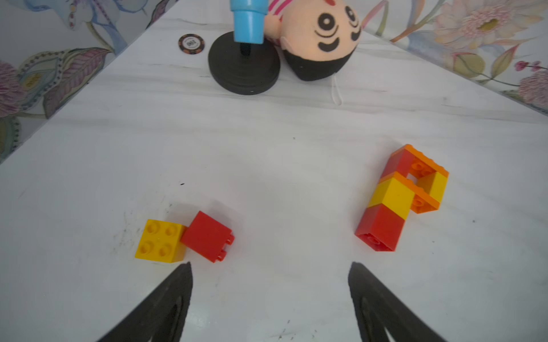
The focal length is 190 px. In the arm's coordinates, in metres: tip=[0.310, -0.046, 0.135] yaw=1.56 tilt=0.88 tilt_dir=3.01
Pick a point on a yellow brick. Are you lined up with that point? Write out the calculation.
Yellow brick: at (160, 246)
Where the gripper would land if it went straight down: (254, 263)
Gap right in the image: about -0.086 m
Gap up in the image: about 0.015 m
Image right, in the arm's axes = (cos(yaw), sin(yaw)) = (cos(1.56), sin(1.56)) = (0.011, 1.000)
Image up, in the arm's axes = (-sin(yaw), cos(yaw)) = (-1.000, 0.011)
Move = gap right * image right + gap up * image up = -0.086 * (0.011, 1.000) + 0.015 * (-1.000, 0.011) = (-0.016, -0.086) m
Goal = tip + move = (0.310, -0.046) + (-0.016, -0.086) = (0.294, -0.132) m
Length of the move = sqrt((-0.016)^2 + (-0.086)^2) = 0.087 m
Lined up (within 0.02 m)? 0.087 >= 0.02, so no
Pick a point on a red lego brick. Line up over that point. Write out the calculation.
Red lego brick: at (206, 236)
Where the gripper would land if it went straight down: (254, 263)
Gap right in the image: about -0.049 m
Gap up in the image: about 0.022 m
Image right, in the arm's axes = (cos(yaw), sin(yaw)) = (cos(1.56), sin(1.56)) = (0.011, 1.000)
Image up, in the arm's axes = (-sin(yaw), cos(yaw)) = (-1.000, 0.011)
Move = gap right * image right + gap up * image up = -0.049 * (0.011, 1.000) + 0.022 * (-1.000, 0.011) = (-0.023, -0.049) m
Goal = tip + move = (0.310, -0.046) + (-0.023, -0.049) = (0.287, -0.095) m
Length of the move = sqrt((-0.023)^2 + (-0.049)^2) = 0.054 m
Already lined up (within 0.02 m)? 0.054 >= 0.02, so no
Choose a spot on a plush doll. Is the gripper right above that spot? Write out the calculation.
Plush doll: at (314, 29)
Where the gripper would land if it went straight down: (254, 263)
Gap right in the image: about 0.062 m
Gap up in the image: about 0.251 m
Image right, in the arm's axes = (cos(yaw), sin(yaw)) = (cos(1.56), sin(1.56)) = (0.011, 1.000)
Image up, in the arm's axes = (-sin(yaw), cos(yaw)) = (-1.000, 0.011)
Move = gap right * image right + gap up * image up = 0.062 * (0.011, 1.000) + 0.251 * (-1.000, 0.011) = (-0.250, 0.065) m
Goal = tip + move = (0.310, -0.046) + (-0.250, 0.065) = (0.060, 0.019) m
Length of the move = sqrt((-0.250)^2 + 0.065^2) = 0.258 m
Lined up (within 0.02 m)? 0.258 >= 0.02, so no
